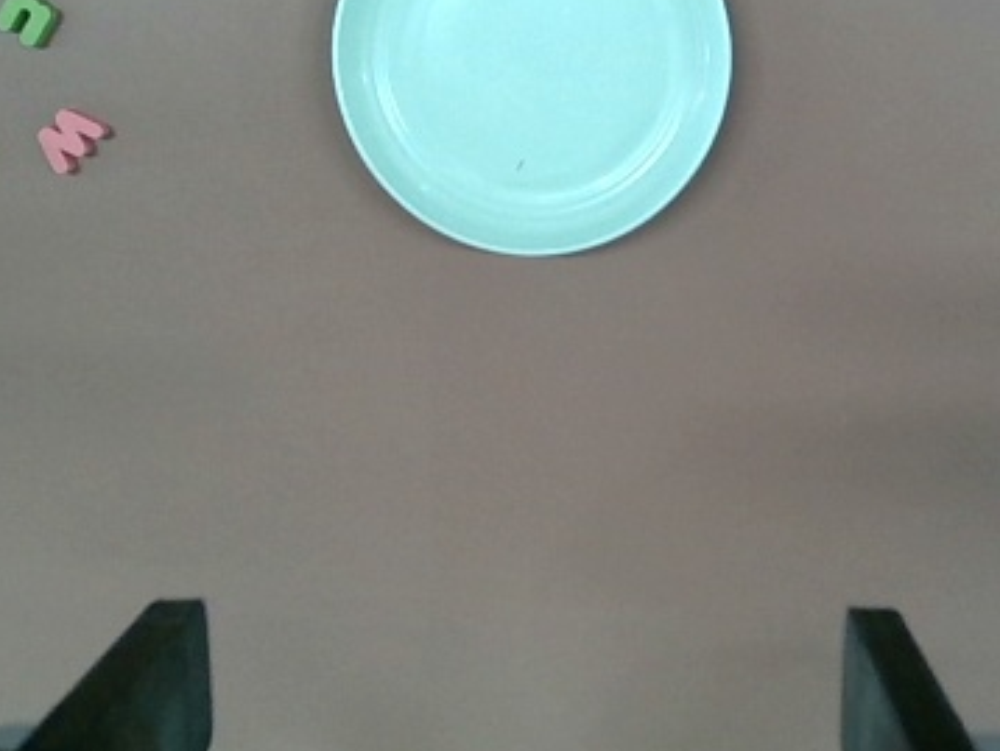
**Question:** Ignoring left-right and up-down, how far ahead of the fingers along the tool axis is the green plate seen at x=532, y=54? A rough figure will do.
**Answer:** 0.41 m

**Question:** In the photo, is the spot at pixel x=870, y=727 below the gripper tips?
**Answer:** yes

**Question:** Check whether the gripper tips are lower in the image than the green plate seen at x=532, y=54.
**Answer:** yes

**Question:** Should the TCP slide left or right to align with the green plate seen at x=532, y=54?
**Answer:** left

